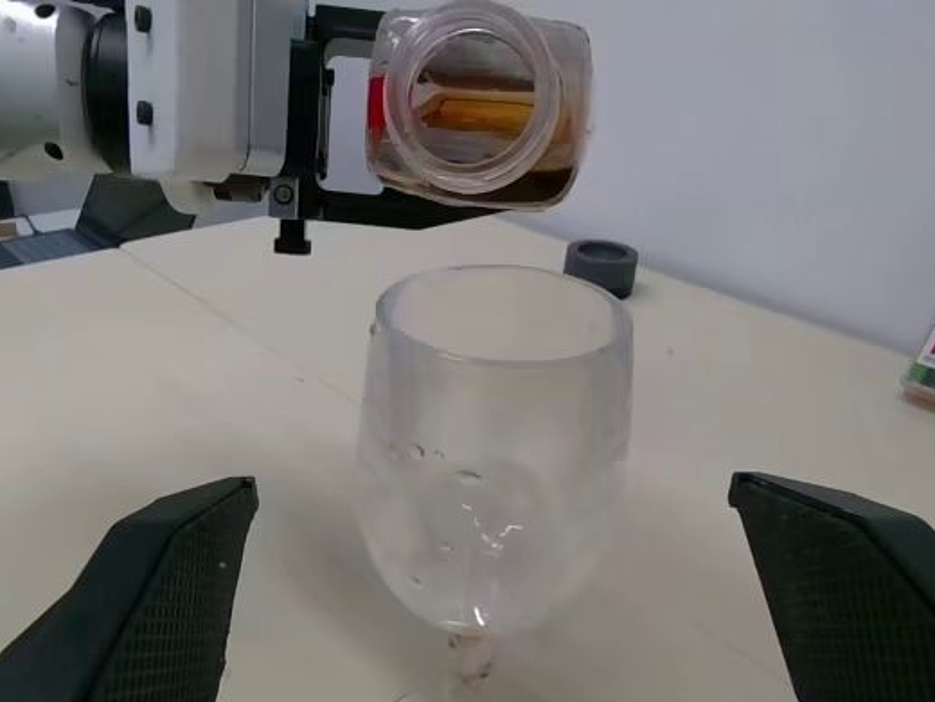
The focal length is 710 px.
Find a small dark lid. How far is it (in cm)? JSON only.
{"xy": [603, 261], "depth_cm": 65.3}
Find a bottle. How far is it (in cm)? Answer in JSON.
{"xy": [479, 85], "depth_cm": 17.2}
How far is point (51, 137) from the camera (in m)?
0.220
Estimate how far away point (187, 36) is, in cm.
16.9
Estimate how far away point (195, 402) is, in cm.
45.8
